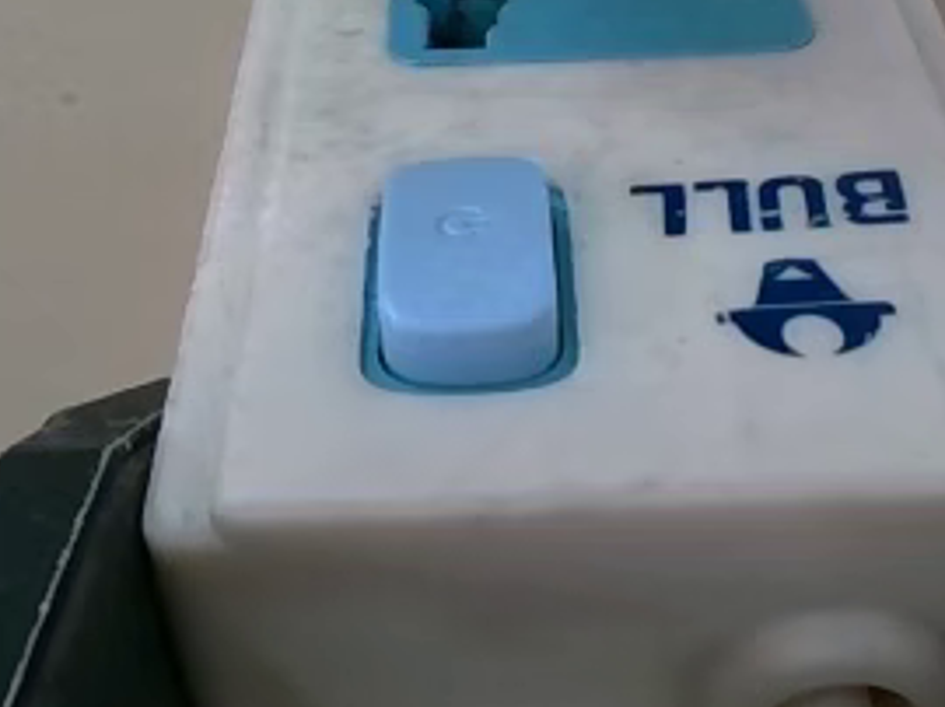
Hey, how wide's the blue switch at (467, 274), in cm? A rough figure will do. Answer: 1 cm, roughly.
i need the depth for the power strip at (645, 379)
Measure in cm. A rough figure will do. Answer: I'd estimate 8 cm.
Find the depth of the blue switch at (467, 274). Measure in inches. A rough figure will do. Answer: 3 in, roughly.
